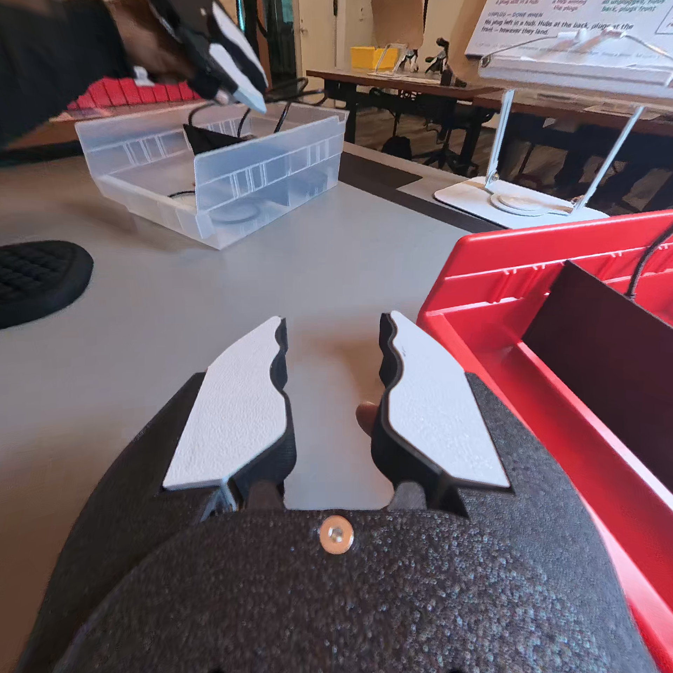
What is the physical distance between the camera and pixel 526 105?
3.923 feet

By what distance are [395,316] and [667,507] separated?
19.8 centimetres

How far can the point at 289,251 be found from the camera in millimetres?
344

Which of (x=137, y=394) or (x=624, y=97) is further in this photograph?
(x=624, y=97)

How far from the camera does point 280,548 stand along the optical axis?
0.156ft

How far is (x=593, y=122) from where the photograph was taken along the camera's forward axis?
43.20 inches

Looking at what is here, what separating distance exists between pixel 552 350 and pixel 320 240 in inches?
10.66

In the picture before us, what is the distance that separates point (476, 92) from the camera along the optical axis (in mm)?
1354

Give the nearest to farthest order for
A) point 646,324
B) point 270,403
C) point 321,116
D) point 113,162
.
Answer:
point 270,403 < point 646,324 < point 113,162 < point 321,116

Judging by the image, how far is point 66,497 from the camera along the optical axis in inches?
6.26

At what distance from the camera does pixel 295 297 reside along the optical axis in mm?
284

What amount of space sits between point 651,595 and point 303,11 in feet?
21.040

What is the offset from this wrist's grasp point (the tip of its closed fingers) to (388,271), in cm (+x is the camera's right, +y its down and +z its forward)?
(5.9, -6.5, 17.4)

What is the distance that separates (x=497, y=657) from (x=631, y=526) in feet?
0.642

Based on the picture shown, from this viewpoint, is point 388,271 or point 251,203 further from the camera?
point 251,203

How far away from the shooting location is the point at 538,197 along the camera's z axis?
45.6cm

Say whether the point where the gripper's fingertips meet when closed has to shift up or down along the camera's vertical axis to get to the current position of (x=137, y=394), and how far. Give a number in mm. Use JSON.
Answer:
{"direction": "down", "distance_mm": 50}

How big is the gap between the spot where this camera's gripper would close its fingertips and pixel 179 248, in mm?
291

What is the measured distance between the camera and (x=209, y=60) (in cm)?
31.0

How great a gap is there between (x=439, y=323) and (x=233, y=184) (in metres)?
0.269

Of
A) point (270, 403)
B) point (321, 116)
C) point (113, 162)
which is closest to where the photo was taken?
point (270, 403)

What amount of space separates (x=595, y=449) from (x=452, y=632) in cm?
21.3

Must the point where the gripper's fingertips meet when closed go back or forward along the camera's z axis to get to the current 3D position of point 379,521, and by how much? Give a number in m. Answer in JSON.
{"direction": "back", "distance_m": 0.093}

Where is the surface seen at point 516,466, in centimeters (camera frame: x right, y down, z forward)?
(4.1, 3.0, 6.4)

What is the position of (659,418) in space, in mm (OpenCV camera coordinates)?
(184, 47, 161)

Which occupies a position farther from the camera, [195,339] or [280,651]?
[195,339]

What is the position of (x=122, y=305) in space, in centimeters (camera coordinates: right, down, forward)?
(-20.4, -2.9, 26.9)
